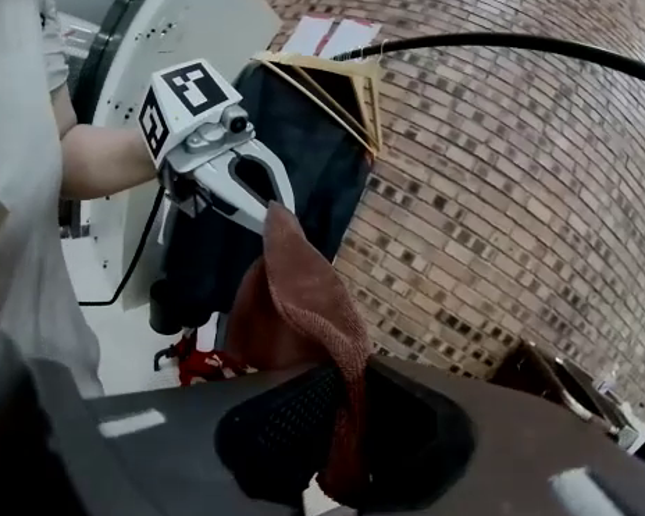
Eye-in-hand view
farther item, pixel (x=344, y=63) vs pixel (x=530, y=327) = pixel (x=530, y=327)
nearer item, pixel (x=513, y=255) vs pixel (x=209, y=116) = pixel (x=209, y=116)
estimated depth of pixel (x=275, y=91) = 37 cm
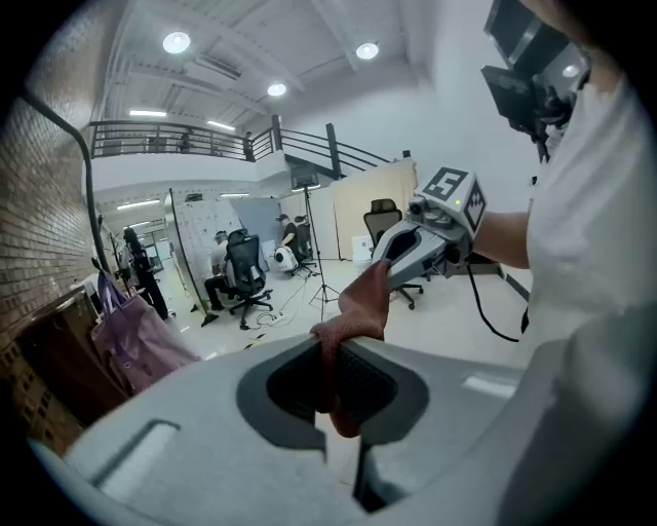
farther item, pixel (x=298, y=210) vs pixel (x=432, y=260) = pixel (x=298, y=210)
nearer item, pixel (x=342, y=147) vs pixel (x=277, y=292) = pixel (x=277, y=292)
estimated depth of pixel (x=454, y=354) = 96 cm
